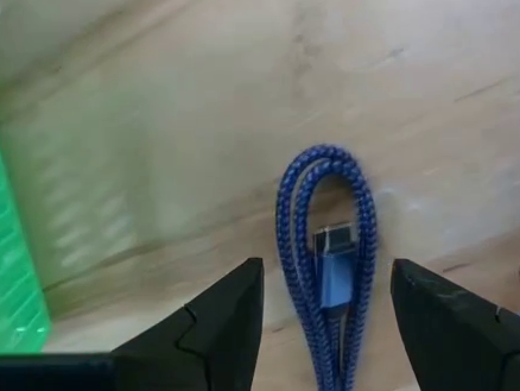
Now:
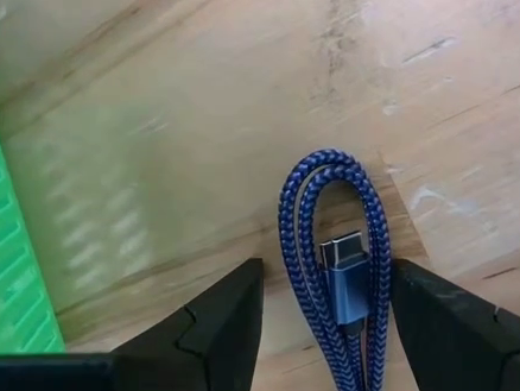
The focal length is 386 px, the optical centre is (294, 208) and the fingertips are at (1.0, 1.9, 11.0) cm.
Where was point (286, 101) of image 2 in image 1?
[259, 100]
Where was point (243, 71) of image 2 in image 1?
[220, 71]
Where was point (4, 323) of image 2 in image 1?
out of view
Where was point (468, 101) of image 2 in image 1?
[426, 106]
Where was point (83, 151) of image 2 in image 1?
[72, 139]
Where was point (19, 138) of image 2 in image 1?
[13, 125]
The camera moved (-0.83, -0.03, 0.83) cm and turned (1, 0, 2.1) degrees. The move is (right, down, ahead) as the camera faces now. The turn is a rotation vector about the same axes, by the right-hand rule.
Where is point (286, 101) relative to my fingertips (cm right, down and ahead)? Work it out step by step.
Same point in image 1: (259, 100)
Lens distortion: small
Without the rotation = (259, 100) rotated by (-1, 0, -2.1) degrees = (255, 109)
Parallax in x = 255 - 286 = -31 px
Pixels from centre = 255 - 294 = -39 px
Depth = (focal length * move right - pixels from centre * move ahead) / parallax = (386 * (-0.83) - (-39) * 0.83) / (-31) = (-320.38 - (-32.37)) / (-31) = -288.01 / (-31) = 9.3 cm
Right of the camera = (x - centre x) * depth / focal length = (286 - 294) * 9.3 / 386 = -0.2 cm
Down from the camera = (y - centre y) * depth / focal length = (101 - 208) * 9.3 / 386 = -2.6 cm
From the fingertips = (right, down, depth) - fingertips = (-0.2, -2.6, 9.3) - (1.0, 1.9, 11.0) = (-1.2, -4.5, -1.7) cm
Between the fingers? no
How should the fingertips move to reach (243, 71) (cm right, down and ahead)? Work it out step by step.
Same point in image 1: (220, 71)
Lens distortion: small
Without the rotation = (220, 71) rotated by (-1, 0, -2.1) degrees = (216, 81)
Parallax in x = 216 - 243 = -27 px
Pixels from centre = 216 - 294 = -78 px
Depth = (focal length * move right - pixels from centre * move ahead) / parallax = (386 * (-0.83) - (-78) * 0.83) / (-27) = (-320.38 - (-64.74)) / (-27) = -255.64 / (-27) = 9.5 cm
Right of the camera = (x - centre x) * depth / focal length = (243 - 294) * 9.5 / 386 = -1.3 cm
Down from the camera = (y - centre y) * depth / focal length = (71 - 208) * 9.5 / 386 = -3.4 cm
From the fingertips = (right, down, depth) - fingertips = (-1.3, -3.4, 9.5) - (1.0, 1.9, 11.0) = (-2.3, -5.3, -1.5) cm
Between the fingers? no
